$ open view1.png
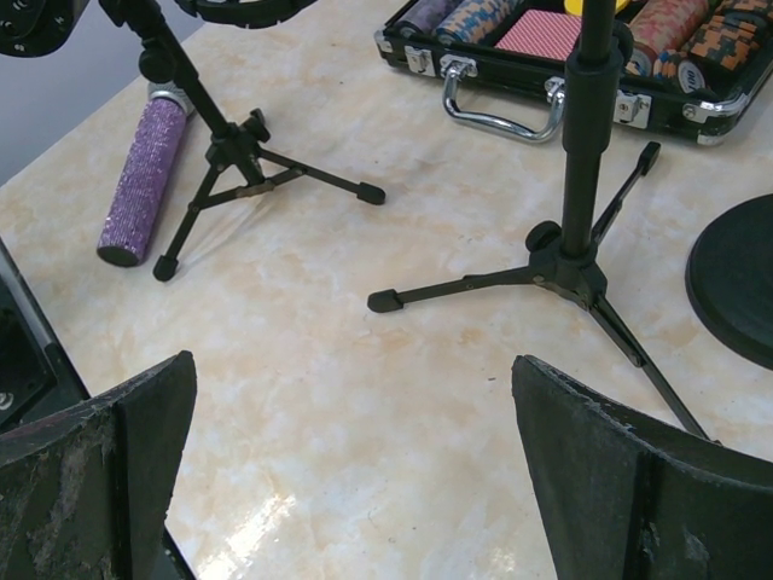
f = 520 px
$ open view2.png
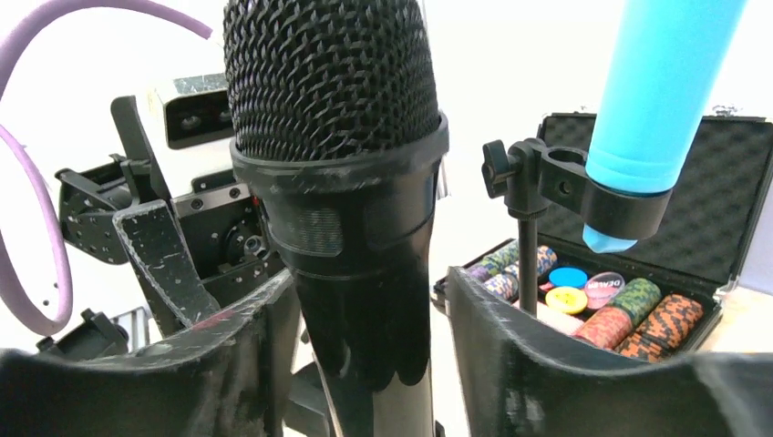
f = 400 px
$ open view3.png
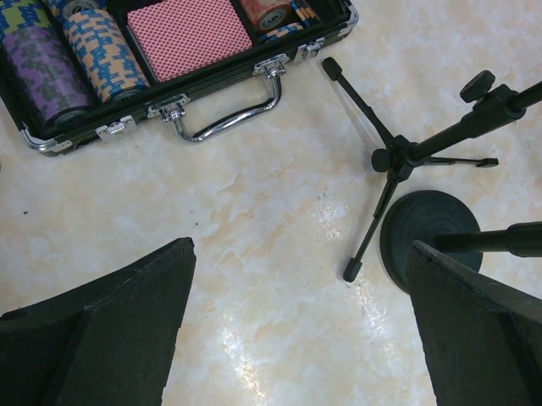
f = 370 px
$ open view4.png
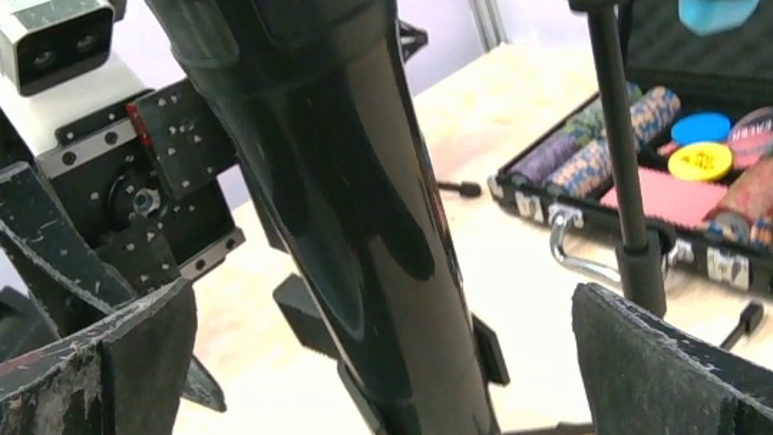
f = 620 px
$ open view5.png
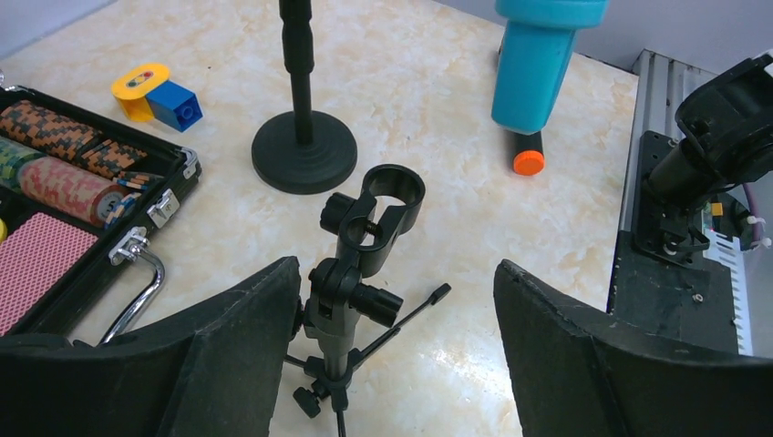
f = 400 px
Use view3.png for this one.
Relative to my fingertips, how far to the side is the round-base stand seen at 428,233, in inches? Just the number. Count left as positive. -5.0
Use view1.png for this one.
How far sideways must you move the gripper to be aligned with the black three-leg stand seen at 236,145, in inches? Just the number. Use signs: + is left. 3.8
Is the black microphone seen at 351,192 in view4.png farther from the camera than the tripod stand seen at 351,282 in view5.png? No
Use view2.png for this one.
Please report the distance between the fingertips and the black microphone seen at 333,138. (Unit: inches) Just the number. 3.2
